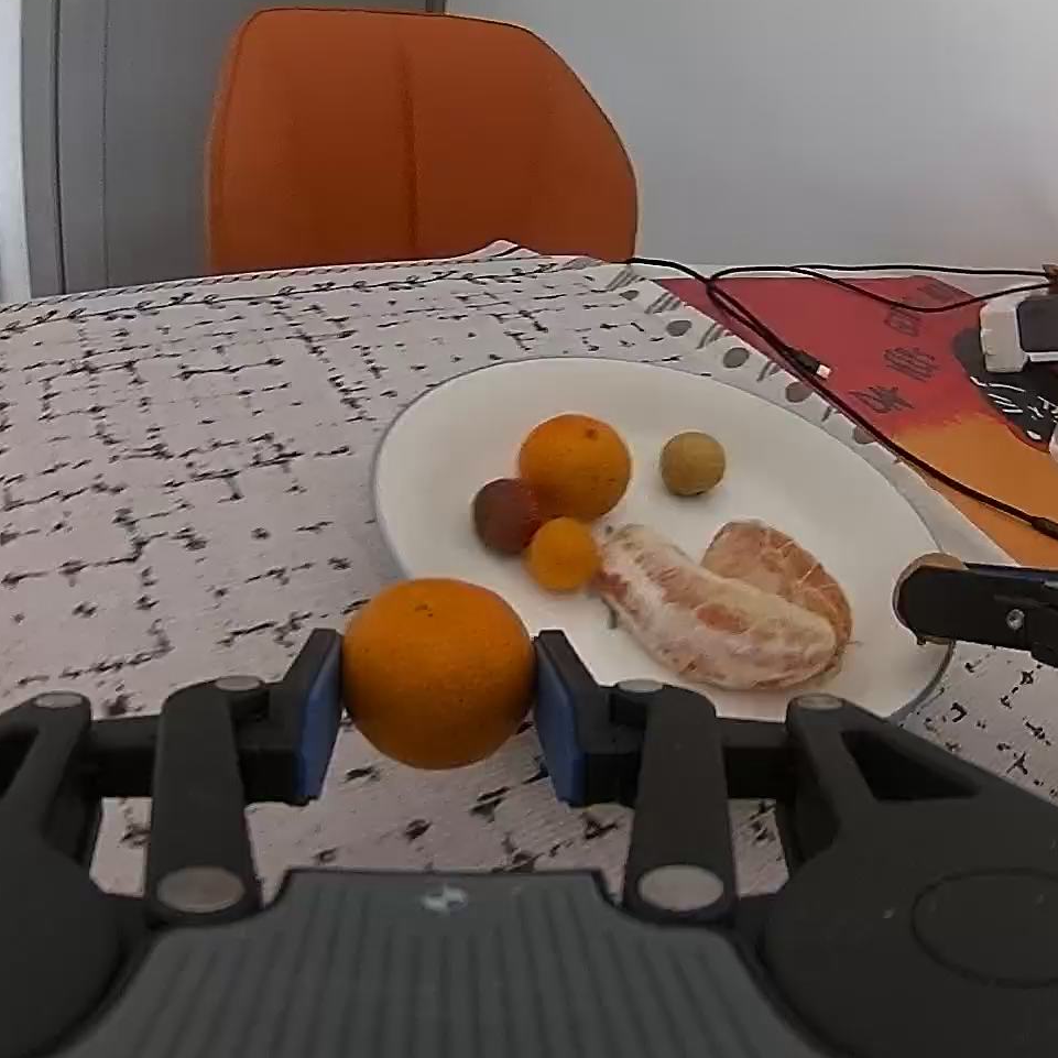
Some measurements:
**Let me know the depth of the white plate. Report lengths in cm. Use a full sentence.**
The white plate lies at roughly 31.6 centimeters from the camera.

**Let's figure out how wide the small orange at (575,462) is. Report lengths in cm. Use a full sentence.**
For the small orange at (575,462), the width is 3.7 centimeters.

**Next, the distance between the white plate at (795,478) and the large orange at (435,662). Report lengths in cm. Use a full sentence.**
The Euclidean distance from the white plate at (795,478) to the large orange at (435,662) measures 23.9 centimeters.

**Which object, the small orange at (575,462) or the large orange at (435,662), has more distance to the camera? Use a full sentence.**
Between the small orange at (575,462) and the large orange at (435,662), the greater distance from the camera belongs to the small orange.

